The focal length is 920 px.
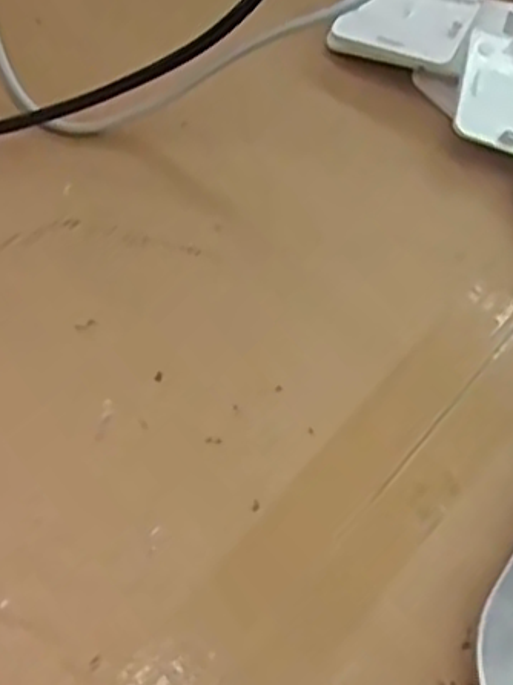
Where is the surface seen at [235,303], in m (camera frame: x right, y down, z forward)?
(-0.008, -0.015, 0.349)

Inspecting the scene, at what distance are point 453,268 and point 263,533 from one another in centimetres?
13.2

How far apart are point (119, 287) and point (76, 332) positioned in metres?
0.025

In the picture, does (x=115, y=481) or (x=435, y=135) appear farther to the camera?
(x=435, y=135)

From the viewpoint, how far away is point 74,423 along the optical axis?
0.316 meters

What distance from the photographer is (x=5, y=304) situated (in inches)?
13.22

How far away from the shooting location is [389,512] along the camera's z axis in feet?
1.035

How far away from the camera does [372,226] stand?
376mm

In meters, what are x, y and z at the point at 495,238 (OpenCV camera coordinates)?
(0.094, -0.042, 0.373)

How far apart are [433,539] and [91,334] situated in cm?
13.8

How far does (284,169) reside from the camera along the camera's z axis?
38.5 cm

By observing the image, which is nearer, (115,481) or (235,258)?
(115,481)

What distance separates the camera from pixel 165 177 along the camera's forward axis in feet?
1.209

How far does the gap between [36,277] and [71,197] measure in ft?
0.127

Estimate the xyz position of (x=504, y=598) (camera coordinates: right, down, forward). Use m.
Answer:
(0.073, 0.075, 0.285)

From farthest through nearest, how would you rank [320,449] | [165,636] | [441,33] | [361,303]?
[441,33]
[361,303]
[320,449]
[165,636]

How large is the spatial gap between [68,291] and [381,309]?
0.390 ft

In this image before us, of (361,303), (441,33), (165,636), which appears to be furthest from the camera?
(441,33)

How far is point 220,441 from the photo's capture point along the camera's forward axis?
0.322 m

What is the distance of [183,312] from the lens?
0.344 meters

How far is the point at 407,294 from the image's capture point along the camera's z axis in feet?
1.182

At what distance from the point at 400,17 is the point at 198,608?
0.261 meters
